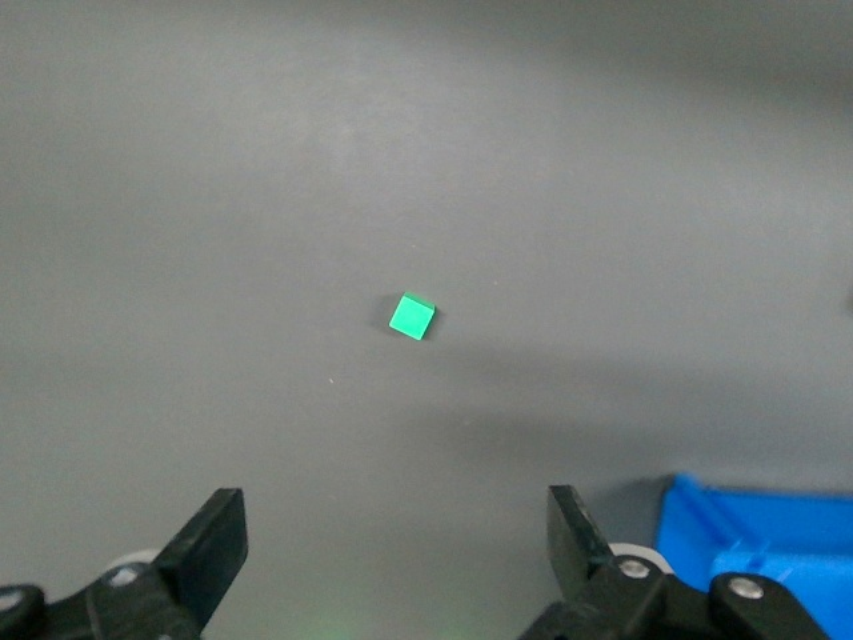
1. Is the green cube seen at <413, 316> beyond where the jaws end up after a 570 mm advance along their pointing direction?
no
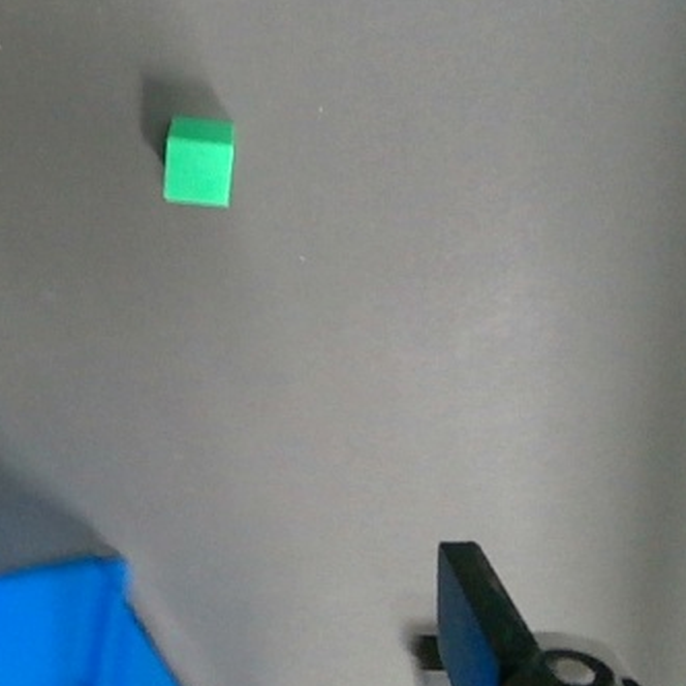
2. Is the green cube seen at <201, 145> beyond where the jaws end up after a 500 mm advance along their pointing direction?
no
